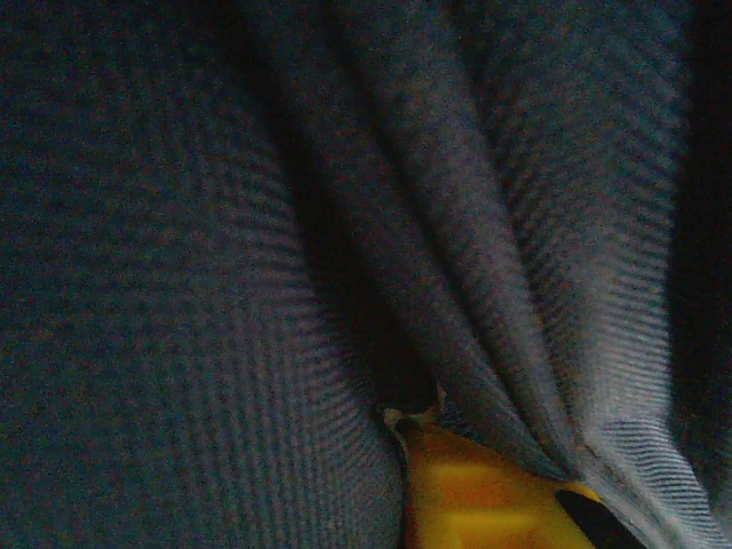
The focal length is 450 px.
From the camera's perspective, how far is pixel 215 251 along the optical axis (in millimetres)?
51

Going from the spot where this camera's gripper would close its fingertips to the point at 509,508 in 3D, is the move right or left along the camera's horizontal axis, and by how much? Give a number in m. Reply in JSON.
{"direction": "right", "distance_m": 0.020}

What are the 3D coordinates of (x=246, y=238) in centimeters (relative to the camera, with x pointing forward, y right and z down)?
(5.3, -1.3, -0.5)

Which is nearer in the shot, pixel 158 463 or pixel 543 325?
pixel 158 463

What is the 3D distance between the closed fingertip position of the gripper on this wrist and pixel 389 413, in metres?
0.019

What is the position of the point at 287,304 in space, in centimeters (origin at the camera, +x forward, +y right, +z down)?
(5.8, -0.9, 0.3)

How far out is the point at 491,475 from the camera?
0.070 m

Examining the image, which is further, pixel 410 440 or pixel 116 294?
pixel 410 440

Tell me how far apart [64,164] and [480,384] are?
62 mm

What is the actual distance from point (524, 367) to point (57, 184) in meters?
0.065

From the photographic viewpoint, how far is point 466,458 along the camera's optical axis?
74mm

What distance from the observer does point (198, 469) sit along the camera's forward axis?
51 millimetres

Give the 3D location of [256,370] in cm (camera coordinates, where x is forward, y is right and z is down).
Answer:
(5.4, -1.2, 1.1)

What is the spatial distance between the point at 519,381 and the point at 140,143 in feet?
0.201

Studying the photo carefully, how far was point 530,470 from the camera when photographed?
0.070 m

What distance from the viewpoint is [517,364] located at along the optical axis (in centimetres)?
6.9

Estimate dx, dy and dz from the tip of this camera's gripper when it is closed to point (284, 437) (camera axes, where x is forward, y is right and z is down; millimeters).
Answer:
(-37, -10, -14)

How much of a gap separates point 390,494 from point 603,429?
1.62 inches

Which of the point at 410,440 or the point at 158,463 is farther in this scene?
the point at 410,440

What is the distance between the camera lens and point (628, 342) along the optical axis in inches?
2.93

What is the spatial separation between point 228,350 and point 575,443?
63 millimetres

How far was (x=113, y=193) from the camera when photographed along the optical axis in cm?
4.5

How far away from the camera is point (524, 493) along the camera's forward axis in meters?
0.064
